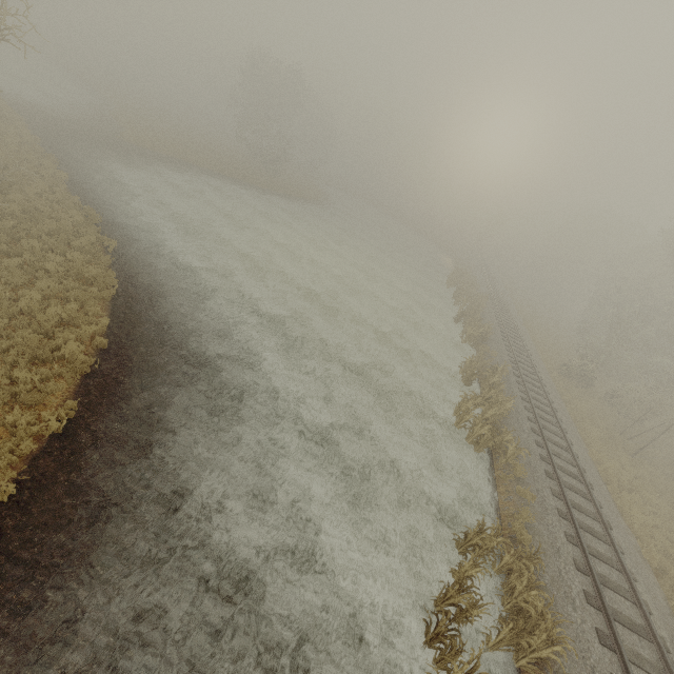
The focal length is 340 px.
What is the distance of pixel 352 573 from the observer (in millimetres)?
8578

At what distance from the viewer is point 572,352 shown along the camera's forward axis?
113 ft

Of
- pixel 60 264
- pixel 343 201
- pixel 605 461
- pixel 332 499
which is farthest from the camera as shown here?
pixel 343 201

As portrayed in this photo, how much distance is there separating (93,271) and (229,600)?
12.2 metres

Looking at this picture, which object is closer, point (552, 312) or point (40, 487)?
point (40, 487)

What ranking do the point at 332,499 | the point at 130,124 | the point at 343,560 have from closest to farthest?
the point at 343,560 → the point at 332,499 → the point at 130,124

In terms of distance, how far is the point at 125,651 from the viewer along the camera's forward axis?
586 centimetres

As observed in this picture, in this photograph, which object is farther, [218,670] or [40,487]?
[40,487]

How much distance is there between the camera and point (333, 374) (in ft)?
49.9

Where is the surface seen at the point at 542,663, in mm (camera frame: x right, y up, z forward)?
(4983, -7914, 8156)

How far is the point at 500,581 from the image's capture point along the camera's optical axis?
1006 centimetres

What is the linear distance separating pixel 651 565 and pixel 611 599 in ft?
14.8

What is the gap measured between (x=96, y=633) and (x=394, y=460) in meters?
9.12

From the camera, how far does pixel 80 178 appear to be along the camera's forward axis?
20484mm

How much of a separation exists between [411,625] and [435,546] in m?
2.47

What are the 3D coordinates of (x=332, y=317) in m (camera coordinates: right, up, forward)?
(-0.28, 1.15, 19.88)

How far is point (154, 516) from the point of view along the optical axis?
25.2 feet

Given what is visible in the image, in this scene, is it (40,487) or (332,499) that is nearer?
(40,487)

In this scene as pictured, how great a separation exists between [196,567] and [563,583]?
10472 millimetres

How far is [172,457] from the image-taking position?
8945 mm

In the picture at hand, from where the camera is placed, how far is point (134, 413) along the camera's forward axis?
9469mm
